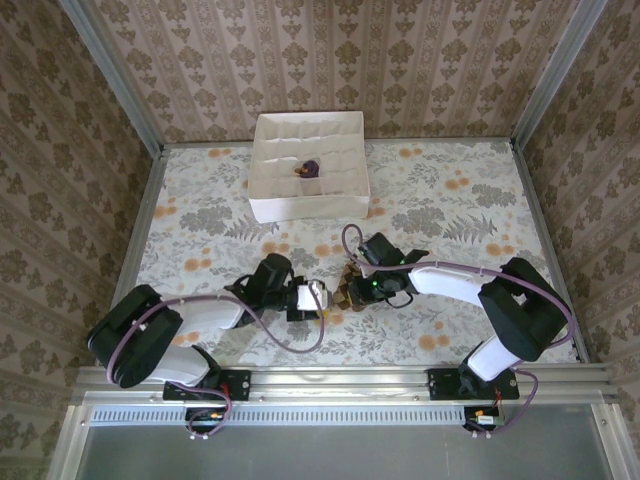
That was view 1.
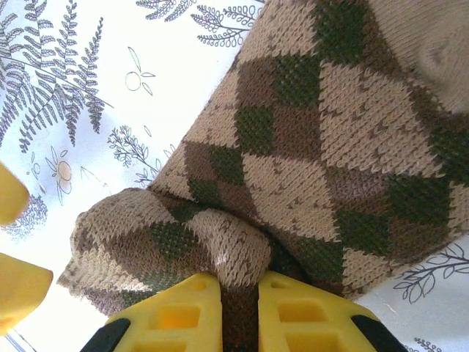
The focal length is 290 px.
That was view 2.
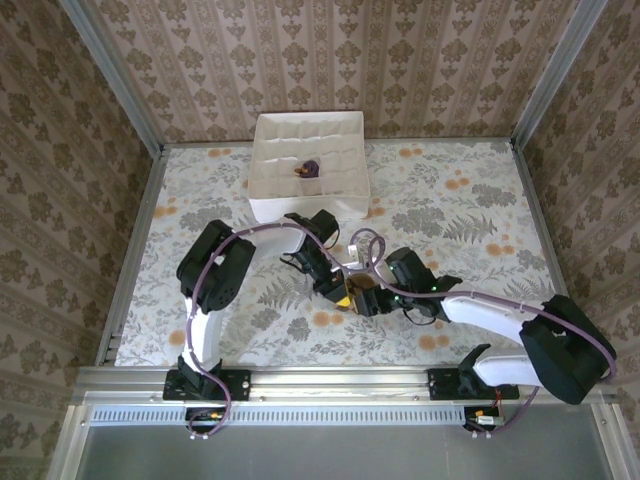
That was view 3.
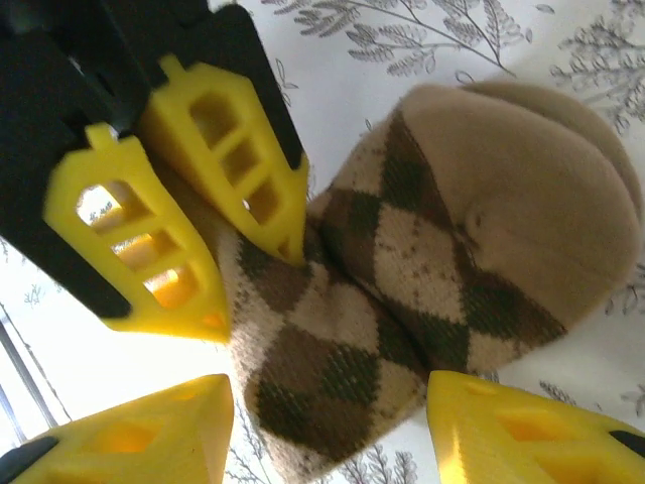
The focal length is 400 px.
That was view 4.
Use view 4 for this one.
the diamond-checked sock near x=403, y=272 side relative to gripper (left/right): Right.
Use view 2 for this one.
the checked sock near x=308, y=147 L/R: Right.
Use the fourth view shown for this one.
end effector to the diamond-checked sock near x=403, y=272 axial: 22 millimetres.
